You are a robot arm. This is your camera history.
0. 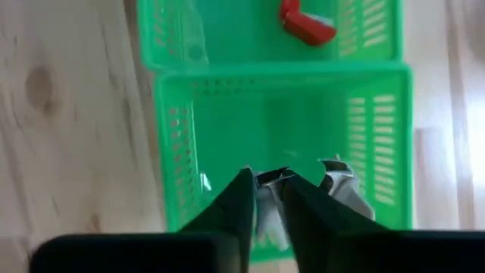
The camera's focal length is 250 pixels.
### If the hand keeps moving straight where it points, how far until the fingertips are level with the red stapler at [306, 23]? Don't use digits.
One hundred millimetres

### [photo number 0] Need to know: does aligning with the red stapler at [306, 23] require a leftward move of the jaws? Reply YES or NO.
NO

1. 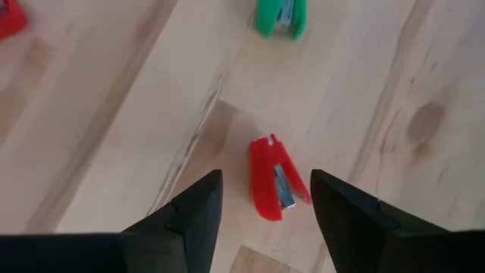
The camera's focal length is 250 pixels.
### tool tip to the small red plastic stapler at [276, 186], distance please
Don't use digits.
Seven millimetres

